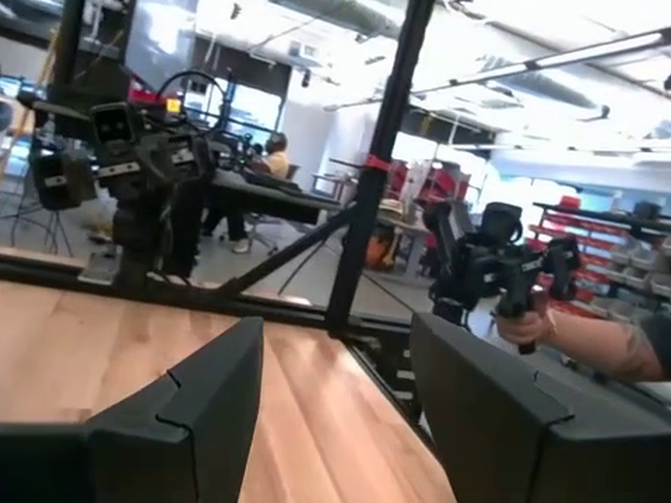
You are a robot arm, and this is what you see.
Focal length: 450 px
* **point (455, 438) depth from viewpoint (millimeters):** 88
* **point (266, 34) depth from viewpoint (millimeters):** 5111
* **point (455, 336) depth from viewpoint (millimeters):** 89
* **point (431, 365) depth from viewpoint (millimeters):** 98
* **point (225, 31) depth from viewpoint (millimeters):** 5064
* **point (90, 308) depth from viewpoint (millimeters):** 630
